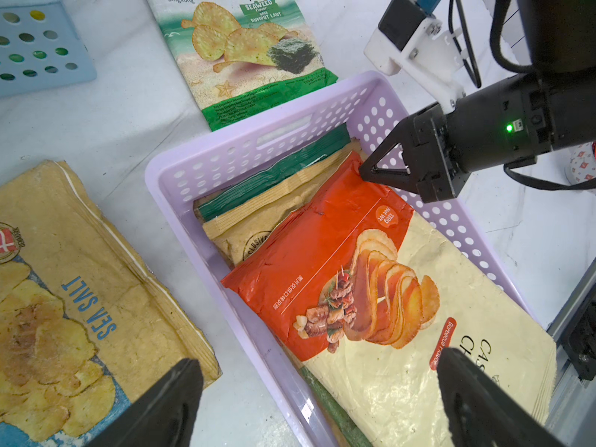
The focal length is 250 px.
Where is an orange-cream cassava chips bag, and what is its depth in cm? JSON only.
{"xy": [368, 294], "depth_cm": 21.3}
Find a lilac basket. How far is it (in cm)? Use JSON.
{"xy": [209, 163], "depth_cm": 20.5}
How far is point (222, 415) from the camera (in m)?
0.220
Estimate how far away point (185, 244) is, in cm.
16.7
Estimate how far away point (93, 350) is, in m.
0.186
